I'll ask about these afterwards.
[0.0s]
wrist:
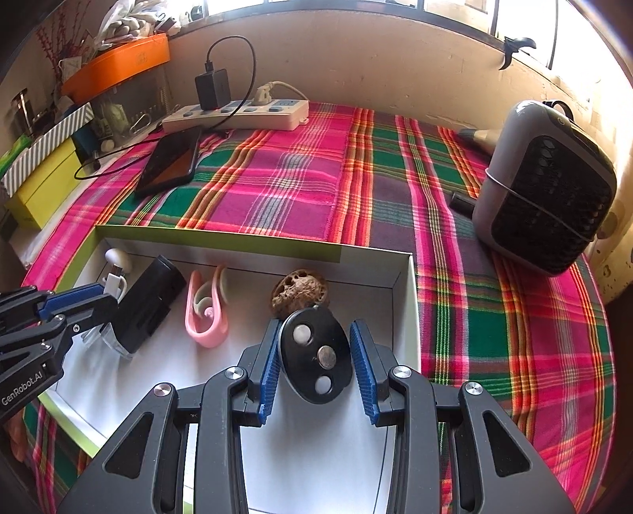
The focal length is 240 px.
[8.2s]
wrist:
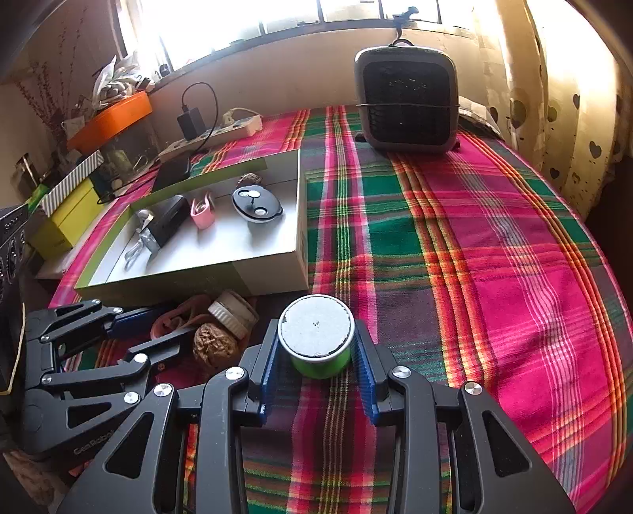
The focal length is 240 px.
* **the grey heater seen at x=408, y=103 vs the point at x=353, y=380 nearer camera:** the point at x=353, y=380
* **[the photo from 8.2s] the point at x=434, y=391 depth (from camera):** 6.7 cm
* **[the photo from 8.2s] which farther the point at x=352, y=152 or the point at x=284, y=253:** the point at x=352, y=152
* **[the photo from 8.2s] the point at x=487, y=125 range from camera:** 27.3 cm
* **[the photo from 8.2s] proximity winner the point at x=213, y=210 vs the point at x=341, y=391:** the point at x=341, y=391
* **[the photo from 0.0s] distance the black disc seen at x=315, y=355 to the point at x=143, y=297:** 10.2 cm
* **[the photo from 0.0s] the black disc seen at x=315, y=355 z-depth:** 10.5 cm
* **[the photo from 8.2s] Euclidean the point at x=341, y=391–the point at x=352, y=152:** 26.5 cm
